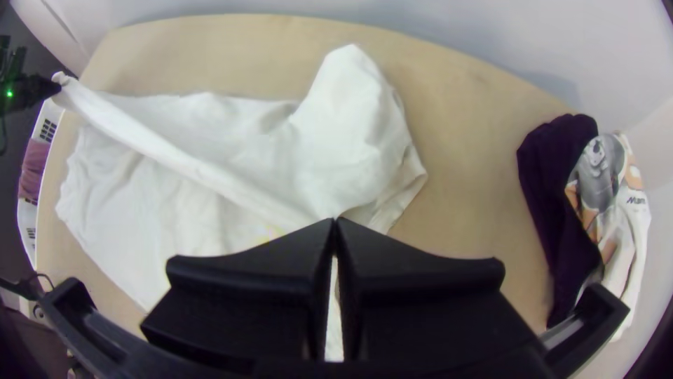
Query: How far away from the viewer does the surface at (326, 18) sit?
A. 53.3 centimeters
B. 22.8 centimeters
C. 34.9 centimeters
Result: C
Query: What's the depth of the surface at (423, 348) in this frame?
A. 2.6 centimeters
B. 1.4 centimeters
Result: A
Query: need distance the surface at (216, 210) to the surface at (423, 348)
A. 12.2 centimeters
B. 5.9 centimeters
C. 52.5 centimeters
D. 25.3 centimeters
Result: D
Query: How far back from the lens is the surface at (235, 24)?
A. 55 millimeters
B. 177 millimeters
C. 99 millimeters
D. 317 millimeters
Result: D
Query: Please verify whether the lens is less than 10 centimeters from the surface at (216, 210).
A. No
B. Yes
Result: A
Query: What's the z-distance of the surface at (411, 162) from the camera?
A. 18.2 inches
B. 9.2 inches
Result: B
